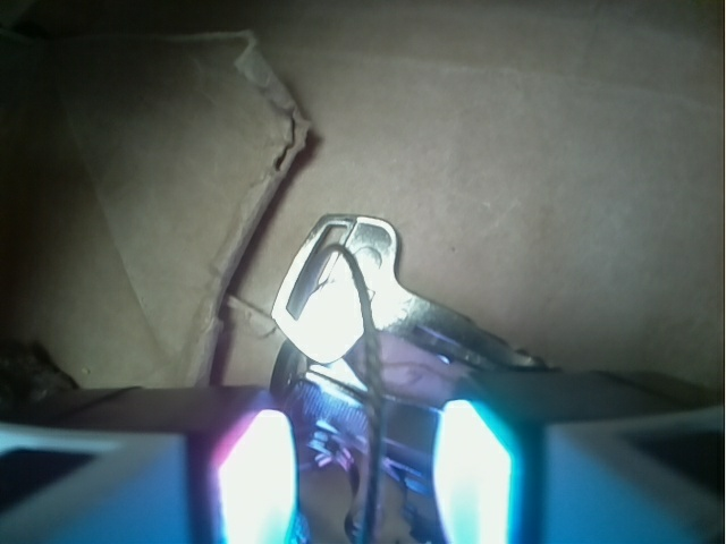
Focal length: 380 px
### Can you tell how far the keys at column 340, row 298 is from the camera? Use a full sentence.
The photo places the keys at column 340, row 298 at a depth of 7.3 centimetres.

### How far do you reckon the keys at column 340, row 298 is from pixel column 57, row 302? Use a full sentence.
Taking depth into account, the keys at column 340, row 298 and pixel column 57, row 302 are 7.5 centimetres apart.

### Estimate the camera's range to pixel column 286, row 237. Use a full sentence.
The camera is separated from pixel column 286, row 237 by 7.7 centimetres.

### what depth is pixel column 68, row 36 at
Use a full sentence.
From the viewpoint of this photo, pixel column 68, row 36 is 9.5 centimetres away.

### Give the depth of pixel column 174, row 122 relative to the camera. Use a full sentence.
Seen from the camera, pixel column 174, row 122 lies at a depth of 8.5 centimetres.

### Pixel column 287, row 338 — depth? Use a full sentence.
Pixel column 287, row 338 lies at roughly 7.6 centimetres from the camera.

### Estimate how far pixel column 717, row 207 lies from pixel column 287, row 338 in the physical scene. Use a full sentence.
Pixel column 287, row 338 and pixel column 717, row 207 are 8.1 centimetres apart.

